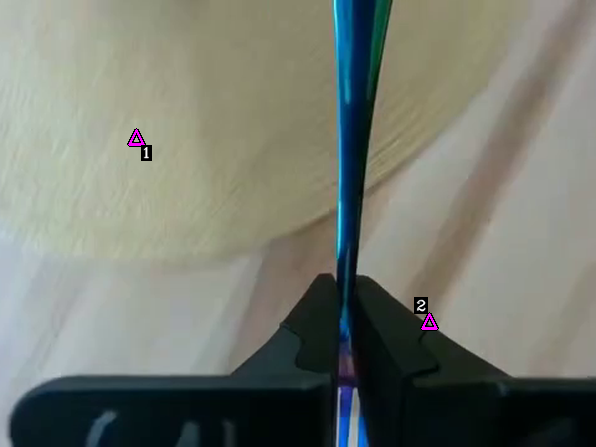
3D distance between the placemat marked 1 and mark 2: 17.5 centimetres
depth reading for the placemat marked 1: 20.8 centimetres
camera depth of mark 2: 19.6 centimetres
